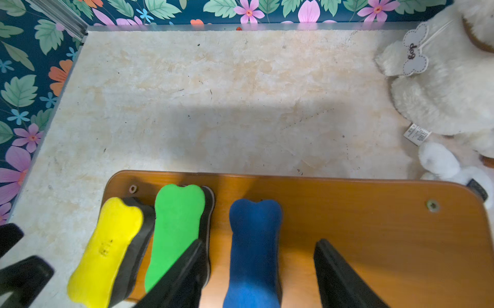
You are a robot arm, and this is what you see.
Which direction, left or right, aligns the end effector with the green eraser located at 184,205?
Left for the green eraser located at 184,205.
distance left right from fingers to the small plush toy located at 440,163 in meters?
For the small plush toy located at 440,163: 0.234 m right.
Gripper-to-dark blue eraser located at 254,289 alignment offset, please. Use meters.
Roughly 0.000 m left and 0.020 m down.
What is the depth value of the small plush toy located at 440,163 in meters?
Looks like 0.220 m.
How far is the green eraser located at 184,205 in front of your fingers, counting only the direction they point in meters?
Close to 0.033 m.
